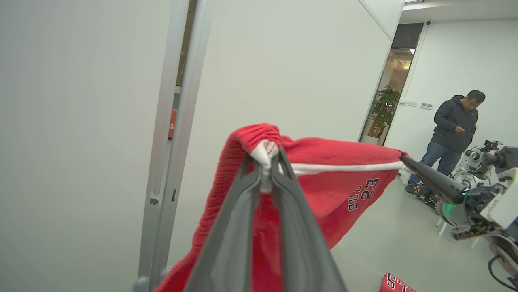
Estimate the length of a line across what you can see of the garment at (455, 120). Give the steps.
Real span ≈ 54.1 cm
Edges: (447, 147), (461, 103)
Span in the image = √((461 − 447)² + (147 − 103)²) = 46 px
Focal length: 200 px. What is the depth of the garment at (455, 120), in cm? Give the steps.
Depth = focal length × real span ÷ span in the image = 200 × 54.1 ÷ 46 = 235.2 cm
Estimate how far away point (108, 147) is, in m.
0.398
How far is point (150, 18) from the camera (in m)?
0.372
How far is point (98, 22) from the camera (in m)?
0.326
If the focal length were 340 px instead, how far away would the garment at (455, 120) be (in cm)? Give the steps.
Depth = focal length × real span ÷ span in the image = 340 × 54.1 ÷ 46 = 399.9 cm
